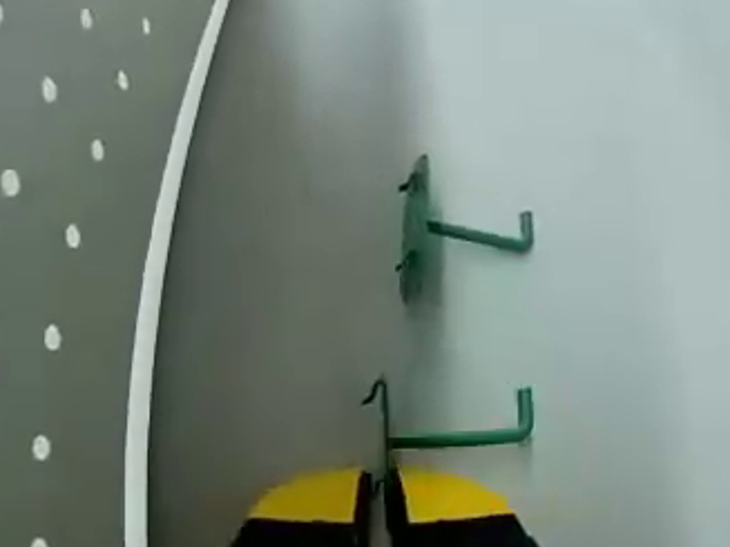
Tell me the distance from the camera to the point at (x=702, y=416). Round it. 12cm
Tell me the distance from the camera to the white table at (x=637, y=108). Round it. 17cm
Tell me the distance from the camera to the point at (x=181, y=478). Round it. 13cm
